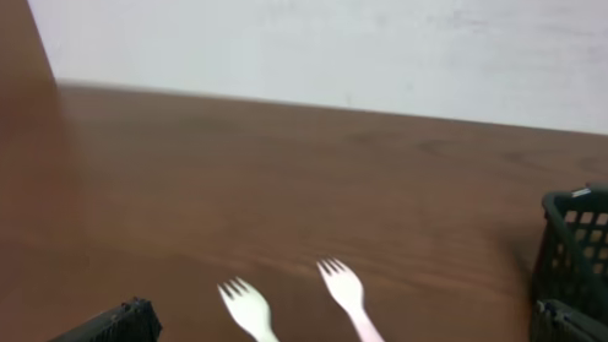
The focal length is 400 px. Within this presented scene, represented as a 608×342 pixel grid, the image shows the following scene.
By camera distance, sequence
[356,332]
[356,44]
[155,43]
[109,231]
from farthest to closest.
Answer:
[155,43] > [356,44] > [109,231] > [356,332]

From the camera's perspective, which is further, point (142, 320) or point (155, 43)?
point (155, 43)

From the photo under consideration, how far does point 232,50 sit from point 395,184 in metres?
0.329

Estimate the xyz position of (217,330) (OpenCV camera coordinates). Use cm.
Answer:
(-6.0, 11.1, 28.1)

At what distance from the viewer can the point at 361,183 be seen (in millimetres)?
440

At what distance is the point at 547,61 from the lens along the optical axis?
0.516 meters

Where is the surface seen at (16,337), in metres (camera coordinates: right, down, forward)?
(-0.192, 0.112, 0.280)

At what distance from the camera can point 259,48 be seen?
0.594 metres

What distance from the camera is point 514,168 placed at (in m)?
0.466

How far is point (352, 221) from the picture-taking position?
0.382m

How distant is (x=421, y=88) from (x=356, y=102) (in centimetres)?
9.8

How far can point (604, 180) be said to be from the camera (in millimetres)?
441

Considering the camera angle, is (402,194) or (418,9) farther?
(418,9)

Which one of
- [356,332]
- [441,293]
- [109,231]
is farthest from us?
[109,231]

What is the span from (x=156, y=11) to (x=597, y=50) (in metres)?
0.615

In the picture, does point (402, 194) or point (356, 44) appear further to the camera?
point (356, 44)

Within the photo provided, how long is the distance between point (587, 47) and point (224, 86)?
1.701ft

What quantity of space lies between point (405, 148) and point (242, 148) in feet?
0.678

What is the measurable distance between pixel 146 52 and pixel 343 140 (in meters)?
0.344

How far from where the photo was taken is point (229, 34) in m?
0.594

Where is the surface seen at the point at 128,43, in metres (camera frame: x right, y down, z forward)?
(-0.266, -0.194, 0.635)

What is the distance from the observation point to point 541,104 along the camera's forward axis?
0.548 metres

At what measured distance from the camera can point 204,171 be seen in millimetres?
460
